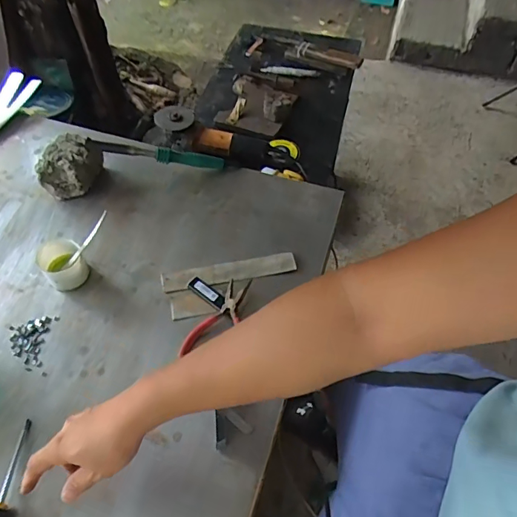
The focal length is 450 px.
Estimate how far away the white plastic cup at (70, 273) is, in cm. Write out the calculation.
Opposite edges: (50, 240), (74, 289)
True size across the line of sight ~ 8.5 cm
Size in pixels = sqrt((74 - 50)**2 + (289 - 240)**2) = 55 px
Distance = focal length * true size / size in pixels = 450 * 8.5 / 55 = 69.5 cm
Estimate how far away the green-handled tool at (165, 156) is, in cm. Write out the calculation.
Opposite edges: (93, 143), (224, 165)
True size across the line of sight ~ 24.7 cm
Size in pixels = sqrt((224 - 93)**2 + (165 - 143)**2) = 133 px
Distance = focal length * true size / size in pixels = 450 * 24.7 / 133 = 83.6 cm
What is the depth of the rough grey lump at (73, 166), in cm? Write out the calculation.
Opposite edges: (88, 138), (50, 193)
True size across the line of sight ~ 12.2 cm
Size in pixels = sqrt((88 - 50)**2 + (193 - 138)**2) = 67 px
Distance = focal length * true size / size in pixels = 450 * 12.2 / 67 = 81.9 cm
